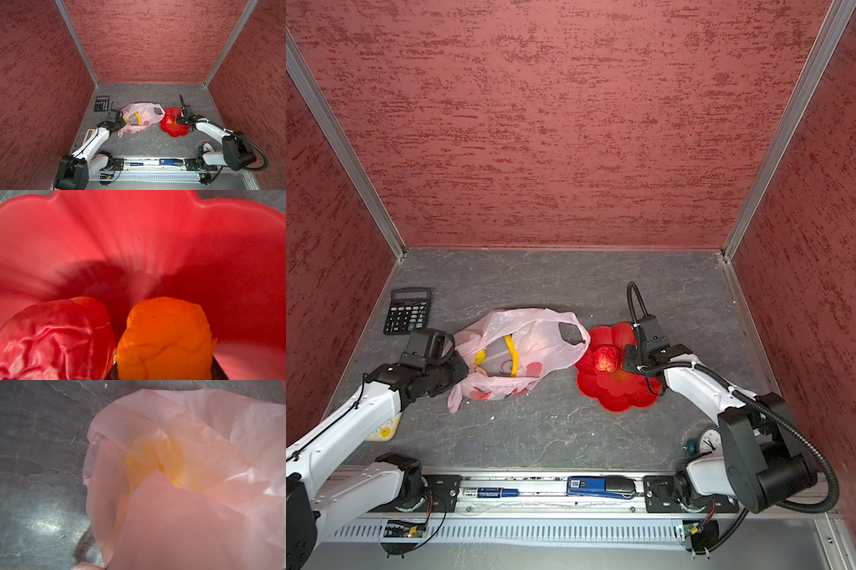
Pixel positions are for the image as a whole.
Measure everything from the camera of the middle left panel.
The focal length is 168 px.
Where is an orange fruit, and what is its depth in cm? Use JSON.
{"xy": [164, 344], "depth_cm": 7.1}
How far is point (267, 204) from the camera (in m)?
0.120
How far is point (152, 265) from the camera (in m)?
0.131
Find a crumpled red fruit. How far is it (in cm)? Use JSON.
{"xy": [50, 357], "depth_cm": 8.6}
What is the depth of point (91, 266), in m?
0.136
